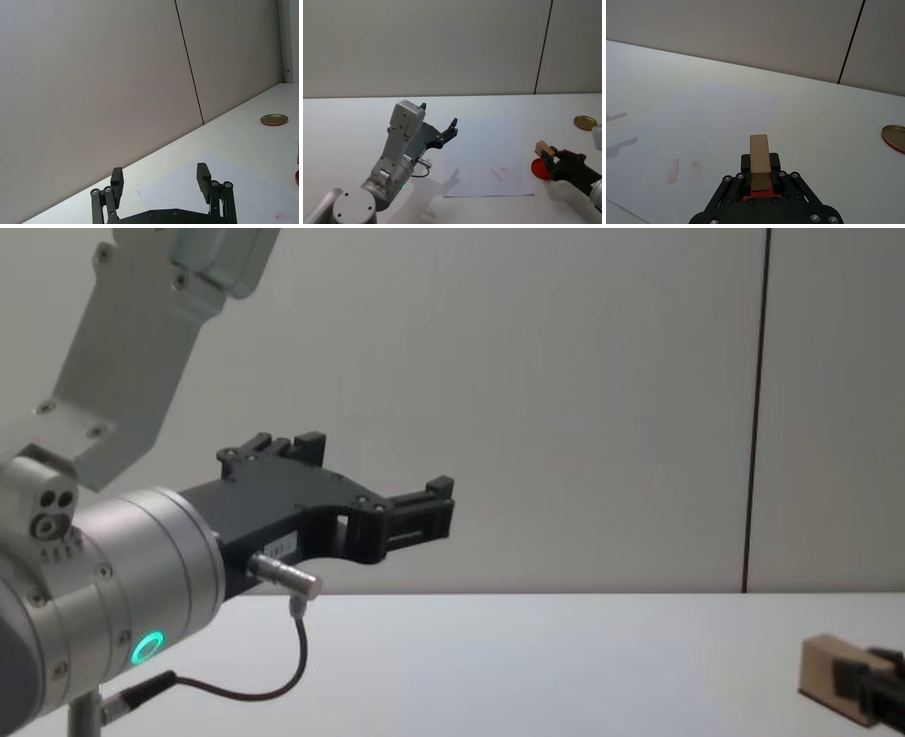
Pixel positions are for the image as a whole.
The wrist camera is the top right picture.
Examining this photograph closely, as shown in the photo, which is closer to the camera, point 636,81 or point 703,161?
point 703,161

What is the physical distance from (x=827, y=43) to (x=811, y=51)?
0.041 metres

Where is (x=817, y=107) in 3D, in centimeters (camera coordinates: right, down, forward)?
(12.4, -0.9, 36.5)

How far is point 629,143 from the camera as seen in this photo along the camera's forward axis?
0.275 metres

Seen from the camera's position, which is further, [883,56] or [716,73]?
[716,73]

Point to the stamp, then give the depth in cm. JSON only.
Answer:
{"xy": [760, 160], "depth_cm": 16.6}

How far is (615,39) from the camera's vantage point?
0.649 metres

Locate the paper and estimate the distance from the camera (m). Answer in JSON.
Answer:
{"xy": [713, 121], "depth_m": 0.323}

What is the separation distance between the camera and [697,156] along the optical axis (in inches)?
10.32

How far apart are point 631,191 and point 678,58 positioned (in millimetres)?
421

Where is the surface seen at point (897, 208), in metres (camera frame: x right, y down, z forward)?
(0.166, 0.112, 0.212)

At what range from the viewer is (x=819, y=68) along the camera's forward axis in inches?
17.48

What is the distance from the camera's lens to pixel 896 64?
14.89 inches

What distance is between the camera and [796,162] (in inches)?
10.25

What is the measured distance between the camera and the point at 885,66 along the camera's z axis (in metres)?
0.388

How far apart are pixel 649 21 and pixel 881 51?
624mm

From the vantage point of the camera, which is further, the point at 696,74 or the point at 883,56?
the point at 696,74

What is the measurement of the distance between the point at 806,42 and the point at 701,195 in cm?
37.7

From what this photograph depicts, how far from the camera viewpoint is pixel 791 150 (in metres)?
0.277
